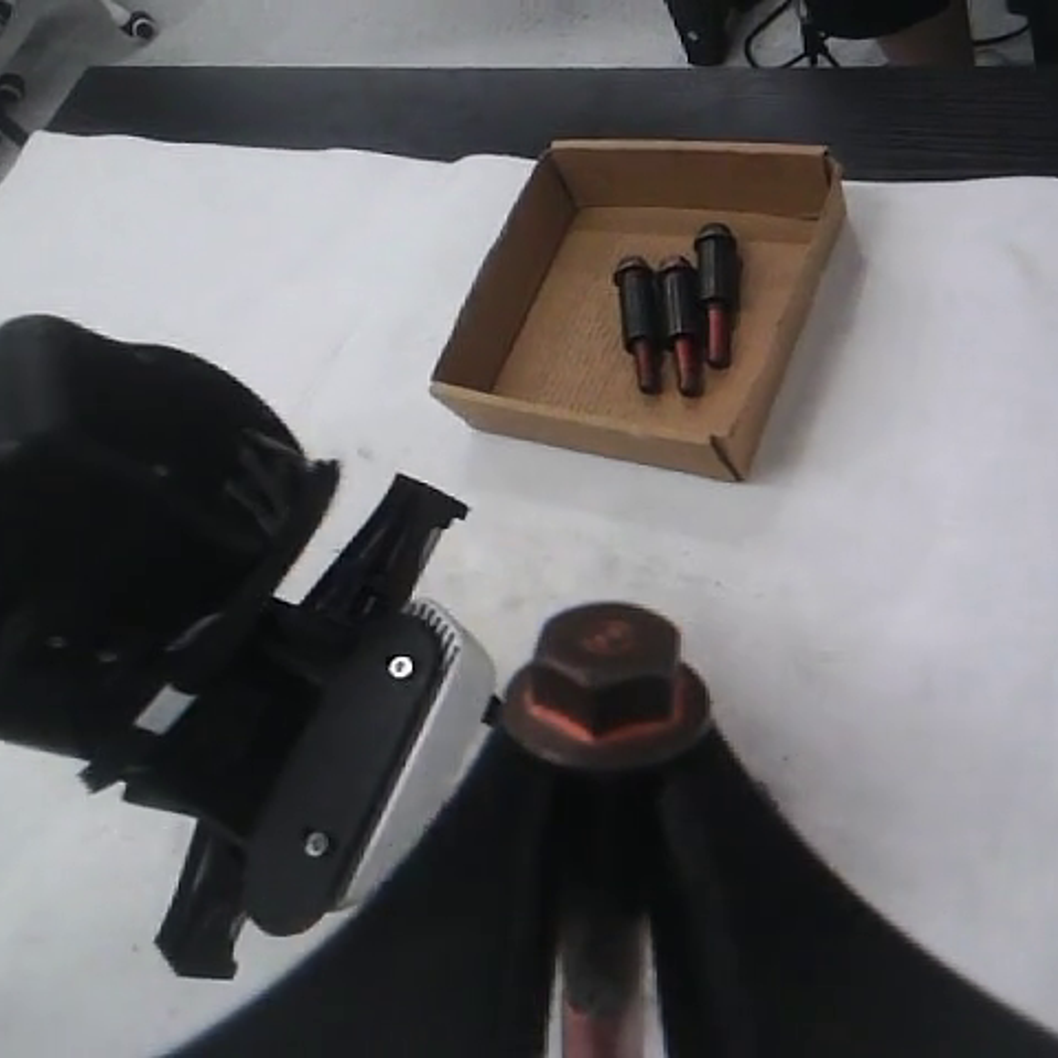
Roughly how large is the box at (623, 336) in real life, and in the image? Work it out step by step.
Real size ≈ 16.0 cm
Endpoints: (580, 451), (698, 142)
Size in pixels = √((698 − 580)² + (451 − 142)²) = 331 px
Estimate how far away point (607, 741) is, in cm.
10.2
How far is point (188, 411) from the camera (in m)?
0.247
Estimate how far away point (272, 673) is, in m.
0.295
